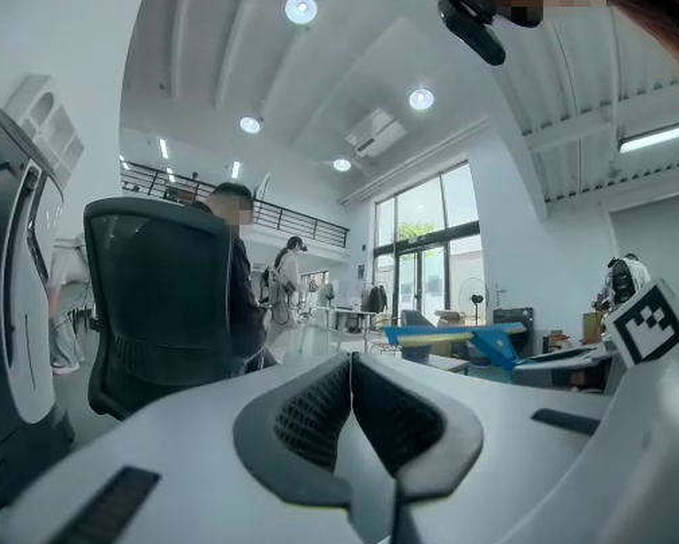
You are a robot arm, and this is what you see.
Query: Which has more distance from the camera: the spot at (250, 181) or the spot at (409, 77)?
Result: spot at (250, 181)
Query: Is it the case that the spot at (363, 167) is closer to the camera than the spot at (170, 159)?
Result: no
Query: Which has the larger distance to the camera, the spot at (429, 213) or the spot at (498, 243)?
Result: spot at (429, 213)
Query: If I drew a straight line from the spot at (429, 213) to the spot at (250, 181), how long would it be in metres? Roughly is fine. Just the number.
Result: 5.4
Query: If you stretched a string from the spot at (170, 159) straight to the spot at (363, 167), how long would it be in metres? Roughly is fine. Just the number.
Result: 5.9
